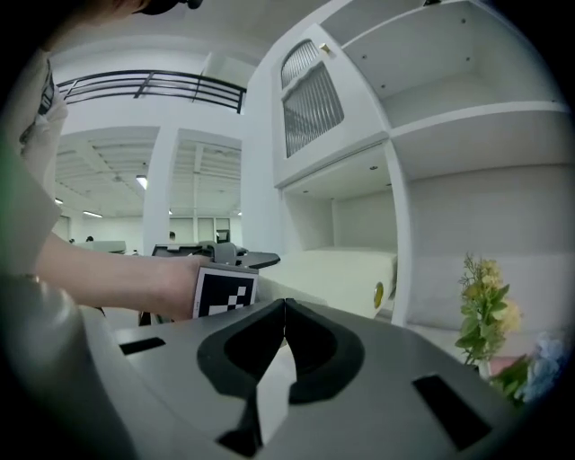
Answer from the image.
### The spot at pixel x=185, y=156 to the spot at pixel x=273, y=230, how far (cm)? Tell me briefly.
Just about 210.9 centimeters.

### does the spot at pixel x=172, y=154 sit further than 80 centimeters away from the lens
yes

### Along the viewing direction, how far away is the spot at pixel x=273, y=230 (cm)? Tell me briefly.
88.9 centimeters or so.

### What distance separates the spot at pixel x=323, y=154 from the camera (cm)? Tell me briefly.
About 23.3 centimeters from the camera.

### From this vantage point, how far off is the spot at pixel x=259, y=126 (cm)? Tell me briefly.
107.2 centimeters.

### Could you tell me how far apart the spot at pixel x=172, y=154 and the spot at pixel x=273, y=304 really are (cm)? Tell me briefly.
approx 171.5 centimeters

